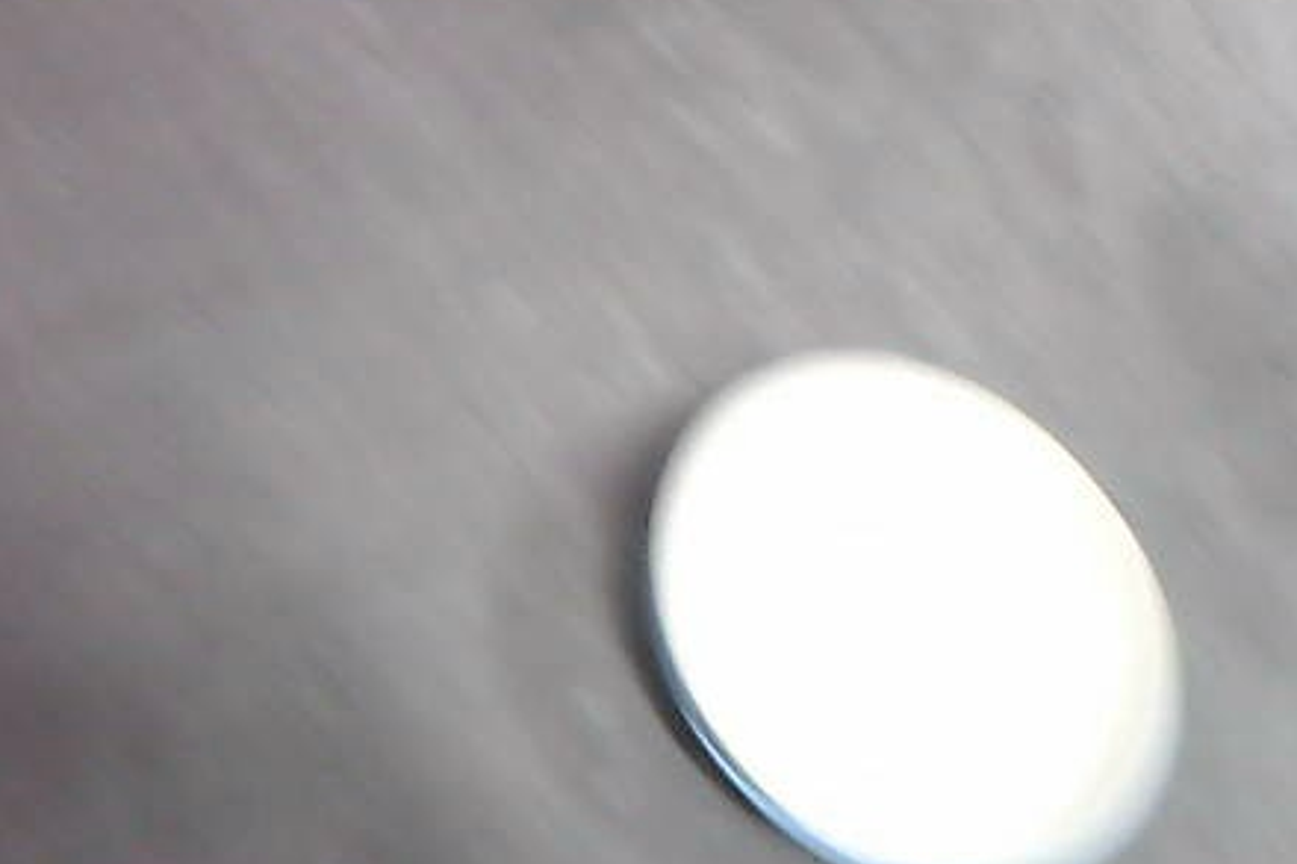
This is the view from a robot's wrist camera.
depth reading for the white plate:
50.3 cm.
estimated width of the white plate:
22.6 cm.
